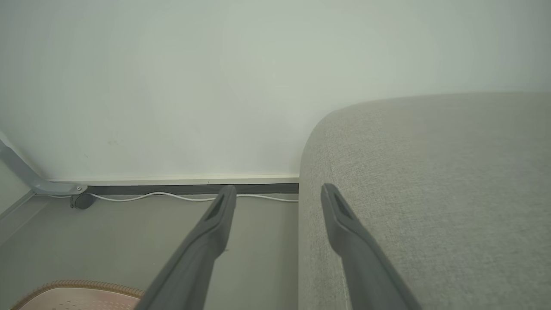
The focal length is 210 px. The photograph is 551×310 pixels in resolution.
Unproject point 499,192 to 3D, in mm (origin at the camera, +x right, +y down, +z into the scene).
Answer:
(161, 15, 145)

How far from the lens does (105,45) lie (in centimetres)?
46.5

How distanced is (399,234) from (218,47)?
0.48 m

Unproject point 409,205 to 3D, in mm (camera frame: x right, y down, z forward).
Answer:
(101, 26, 158)

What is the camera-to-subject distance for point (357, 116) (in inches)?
11.76

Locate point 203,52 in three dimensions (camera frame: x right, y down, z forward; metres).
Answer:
(-0.155, -0.258, 0.459)

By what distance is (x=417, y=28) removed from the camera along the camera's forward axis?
39.5 centimetres

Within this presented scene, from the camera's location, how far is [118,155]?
0.67m

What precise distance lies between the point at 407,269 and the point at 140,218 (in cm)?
75.1

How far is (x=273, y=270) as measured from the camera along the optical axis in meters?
0.50

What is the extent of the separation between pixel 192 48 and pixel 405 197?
495mm

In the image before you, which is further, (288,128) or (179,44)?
(288,128)

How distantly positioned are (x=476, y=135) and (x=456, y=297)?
0.17 metres

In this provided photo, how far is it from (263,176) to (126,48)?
466 millimetres

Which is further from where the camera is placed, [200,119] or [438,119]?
[200,119]

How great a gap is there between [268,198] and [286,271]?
0.25 m

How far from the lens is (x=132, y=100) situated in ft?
1.80

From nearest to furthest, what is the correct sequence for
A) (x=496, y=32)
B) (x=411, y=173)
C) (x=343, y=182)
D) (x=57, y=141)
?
(x=411, y=173)
(x=343, y=182)
(x=496, y=32)
(x=57, y=141)

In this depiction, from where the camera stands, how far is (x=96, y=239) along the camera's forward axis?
0.62 meters

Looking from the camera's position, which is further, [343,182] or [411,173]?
[343,182]

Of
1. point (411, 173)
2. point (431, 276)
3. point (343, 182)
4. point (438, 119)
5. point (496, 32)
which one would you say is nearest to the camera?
point (431, 276)

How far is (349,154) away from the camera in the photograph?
23.8 centimetres

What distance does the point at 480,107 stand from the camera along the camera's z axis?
0.803 feet
